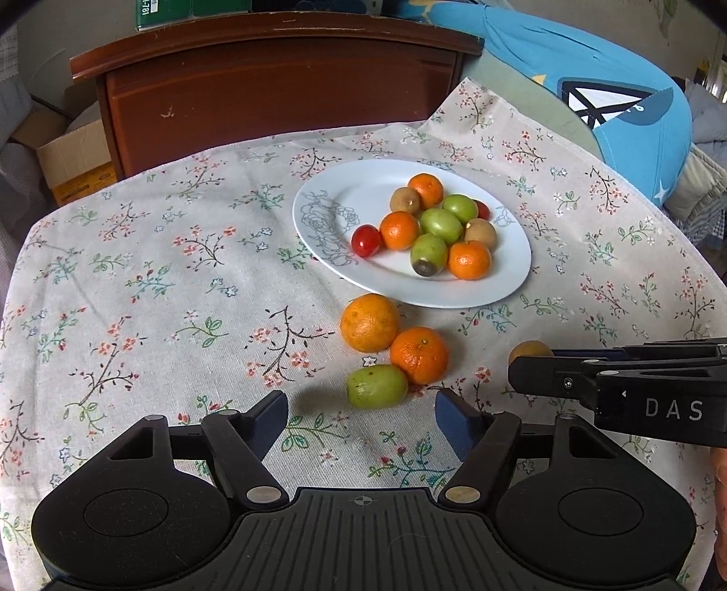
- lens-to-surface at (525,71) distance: 12.0 inches
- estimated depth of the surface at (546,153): 12.8 inches
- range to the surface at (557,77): 10.7 inches
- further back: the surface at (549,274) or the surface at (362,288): the surface at (549,274)
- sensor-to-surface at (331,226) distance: 10.2 inches
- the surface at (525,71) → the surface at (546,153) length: 4.5 inches
